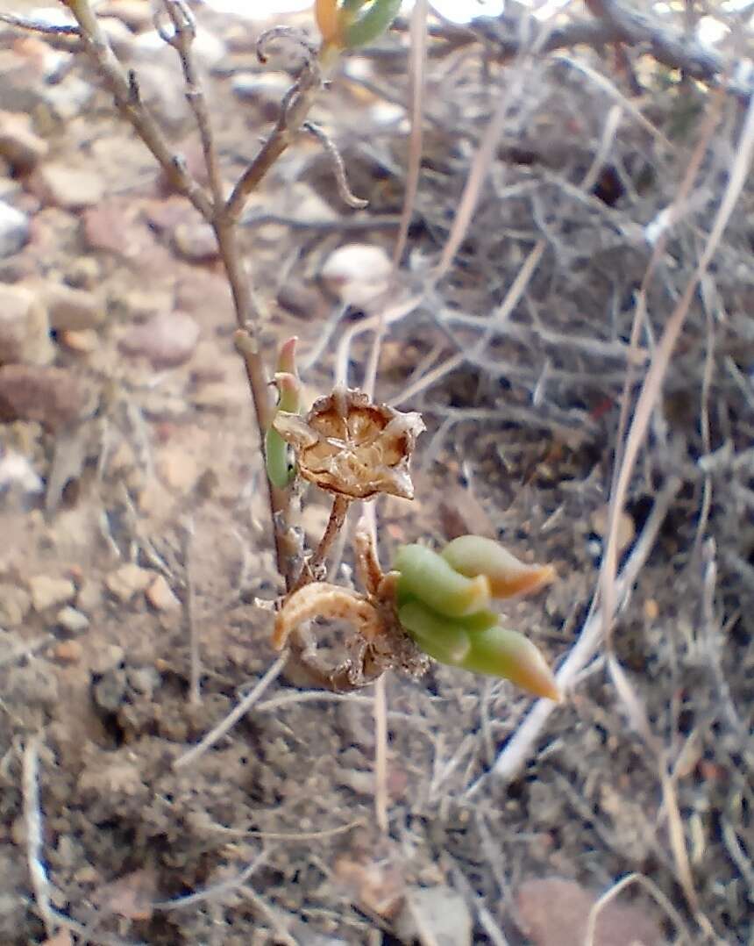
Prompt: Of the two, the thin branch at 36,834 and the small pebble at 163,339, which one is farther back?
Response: small pebble

